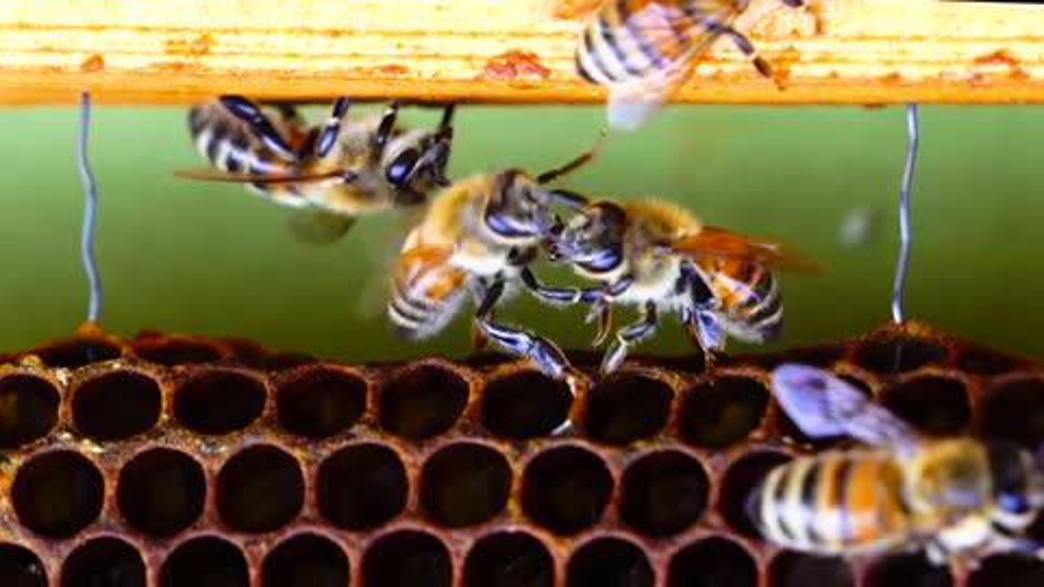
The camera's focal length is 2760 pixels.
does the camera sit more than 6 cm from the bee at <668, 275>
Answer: Yes
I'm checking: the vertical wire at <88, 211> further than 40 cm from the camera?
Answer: No
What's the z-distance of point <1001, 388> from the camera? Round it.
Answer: 14 cm
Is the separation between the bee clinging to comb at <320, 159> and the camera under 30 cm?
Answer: Yes
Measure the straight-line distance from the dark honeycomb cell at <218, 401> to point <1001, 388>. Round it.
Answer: 4 cm
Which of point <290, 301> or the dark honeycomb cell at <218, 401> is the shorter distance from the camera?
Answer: The dark honeycomb cell at <218, 401>
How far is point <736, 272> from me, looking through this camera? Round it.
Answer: 14 cm
